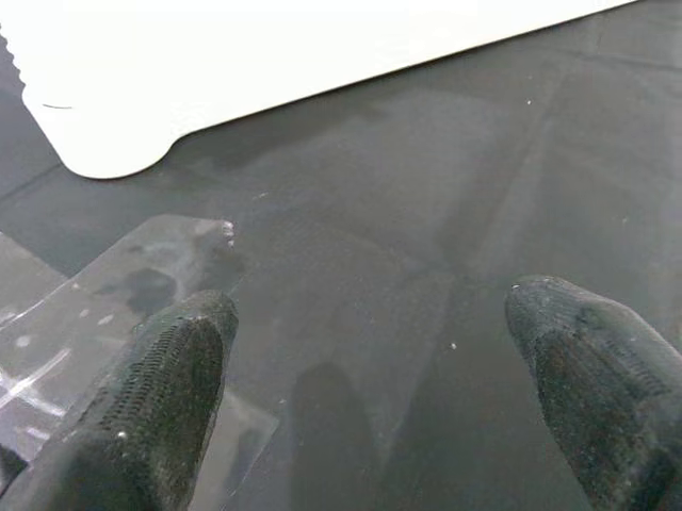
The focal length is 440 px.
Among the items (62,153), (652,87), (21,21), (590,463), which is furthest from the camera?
(652,87)

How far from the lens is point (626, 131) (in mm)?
253

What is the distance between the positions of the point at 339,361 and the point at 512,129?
7.00 inches

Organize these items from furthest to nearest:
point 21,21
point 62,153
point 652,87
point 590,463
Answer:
point 652,87 → point 62,153 → point 21,21 → point 590,463

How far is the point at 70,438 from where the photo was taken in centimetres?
5.6

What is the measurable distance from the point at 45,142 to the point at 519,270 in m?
0.261

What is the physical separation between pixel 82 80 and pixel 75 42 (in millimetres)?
17

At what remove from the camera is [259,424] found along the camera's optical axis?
147mm

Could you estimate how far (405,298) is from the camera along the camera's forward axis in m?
0.179

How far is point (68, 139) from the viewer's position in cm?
20.9

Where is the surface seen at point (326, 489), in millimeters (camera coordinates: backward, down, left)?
(-134, 73, 6)

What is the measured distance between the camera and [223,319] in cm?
9.2

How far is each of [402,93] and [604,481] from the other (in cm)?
25.6

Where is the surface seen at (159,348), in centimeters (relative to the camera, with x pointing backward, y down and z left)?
(-7.2, 1.6, 3.1)

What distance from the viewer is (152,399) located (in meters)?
0.064

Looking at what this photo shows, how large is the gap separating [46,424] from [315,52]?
8.98 inches

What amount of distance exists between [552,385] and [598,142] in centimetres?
21.4

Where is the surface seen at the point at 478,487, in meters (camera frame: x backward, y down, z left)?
(-0.132, 0.071, -0.041)

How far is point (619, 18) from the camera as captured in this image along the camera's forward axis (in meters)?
0.357

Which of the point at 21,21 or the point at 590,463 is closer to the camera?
the point at 590,463

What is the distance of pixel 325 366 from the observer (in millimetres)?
160
